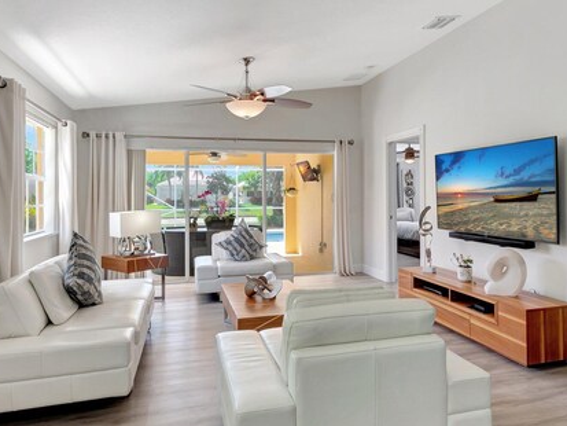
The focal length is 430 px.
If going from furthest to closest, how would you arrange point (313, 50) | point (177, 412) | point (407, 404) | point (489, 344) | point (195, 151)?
1. point (195, 151)
2. point (313, 50)
3. point (489, 344)
4. point (177, 412)
5. point (407, 404)

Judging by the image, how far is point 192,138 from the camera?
650 cm

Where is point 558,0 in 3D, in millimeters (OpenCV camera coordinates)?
(2252, -1740, 3384)

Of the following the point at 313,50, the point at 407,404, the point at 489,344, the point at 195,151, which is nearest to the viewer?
the point at 407,404

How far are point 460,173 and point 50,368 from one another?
157 inches

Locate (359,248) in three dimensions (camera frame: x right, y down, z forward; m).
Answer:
(1.27, 0.57, 7.26)

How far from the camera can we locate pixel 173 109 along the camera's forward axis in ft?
21.0

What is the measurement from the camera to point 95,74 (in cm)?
440

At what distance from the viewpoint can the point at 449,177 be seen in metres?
4.70

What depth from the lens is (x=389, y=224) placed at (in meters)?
6.37

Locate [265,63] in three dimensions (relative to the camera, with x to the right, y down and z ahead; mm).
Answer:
(-202, -1728, 4866)

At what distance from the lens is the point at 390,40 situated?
472cm

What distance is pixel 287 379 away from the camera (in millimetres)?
1931

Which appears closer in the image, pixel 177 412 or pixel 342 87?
pixel 177 412

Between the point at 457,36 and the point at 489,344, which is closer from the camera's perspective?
the point at 489,344

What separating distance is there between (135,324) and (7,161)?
158 cm

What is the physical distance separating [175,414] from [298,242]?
4.74 metres

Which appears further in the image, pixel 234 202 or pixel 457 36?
pixel 234 202

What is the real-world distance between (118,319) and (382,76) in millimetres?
5056

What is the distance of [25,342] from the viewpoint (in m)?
2.65

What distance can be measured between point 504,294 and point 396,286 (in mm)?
2668

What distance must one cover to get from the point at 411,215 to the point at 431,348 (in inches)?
315

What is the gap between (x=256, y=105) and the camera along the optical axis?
167 inches
